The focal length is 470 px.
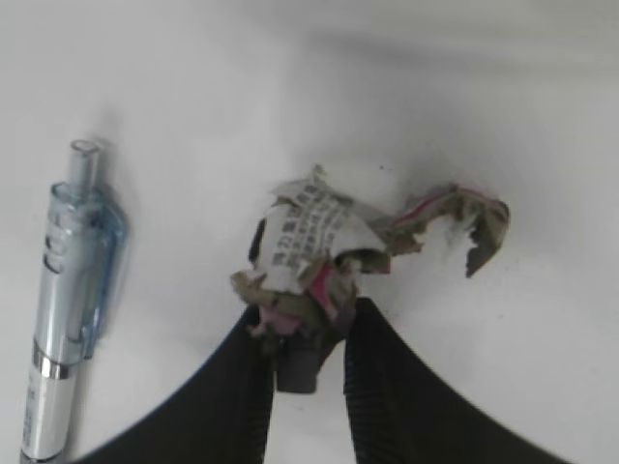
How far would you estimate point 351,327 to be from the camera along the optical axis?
4.06 inches

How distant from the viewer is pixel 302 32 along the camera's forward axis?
0.098m

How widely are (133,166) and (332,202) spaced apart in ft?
0.155

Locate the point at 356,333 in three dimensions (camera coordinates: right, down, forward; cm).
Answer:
(1.0, 2.5, 10.1)

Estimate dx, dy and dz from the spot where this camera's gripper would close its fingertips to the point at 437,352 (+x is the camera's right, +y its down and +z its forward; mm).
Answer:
(36, 12, 9)

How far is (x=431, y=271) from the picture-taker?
0.120 m

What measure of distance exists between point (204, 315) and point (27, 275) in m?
0.046

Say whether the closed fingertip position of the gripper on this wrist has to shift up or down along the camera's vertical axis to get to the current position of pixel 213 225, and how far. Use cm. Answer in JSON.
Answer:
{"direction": "up", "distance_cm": 2.3}

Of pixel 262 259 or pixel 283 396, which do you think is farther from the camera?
pixel 283 396

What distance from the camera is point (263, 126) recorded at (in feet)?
0.348

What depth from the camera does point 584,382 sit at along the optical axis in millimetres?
133

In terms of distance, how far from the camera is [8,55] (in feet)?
0.330

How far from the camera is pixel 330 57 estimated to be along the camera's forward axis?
100 mm

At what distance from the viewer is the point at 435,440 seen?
0.064 m

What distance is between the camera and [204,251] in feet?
0.391

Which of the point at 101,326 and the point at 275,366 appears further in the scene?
the point at 101,326

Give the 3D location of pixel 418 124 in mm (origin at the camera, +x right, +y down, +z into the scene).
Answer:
(24, -20, 105)

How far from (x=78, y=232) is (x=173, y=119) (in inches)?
1.34

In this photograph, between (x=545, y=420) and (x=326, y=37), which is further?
(x=545, y=420)

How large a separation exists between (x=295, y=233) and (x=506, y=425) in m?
0.094

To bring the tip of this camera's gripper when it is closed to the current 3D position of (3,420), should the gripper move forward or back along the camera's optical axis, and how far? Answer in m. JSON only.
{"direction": "forward", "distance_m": 0.022}

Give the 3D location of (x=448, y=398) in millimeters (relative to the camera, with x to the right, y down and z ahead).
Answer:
(22, 29, 76)

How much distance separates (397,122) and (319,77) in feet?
0.064

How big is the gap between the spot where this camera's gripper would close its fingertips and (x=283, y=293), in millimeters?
30
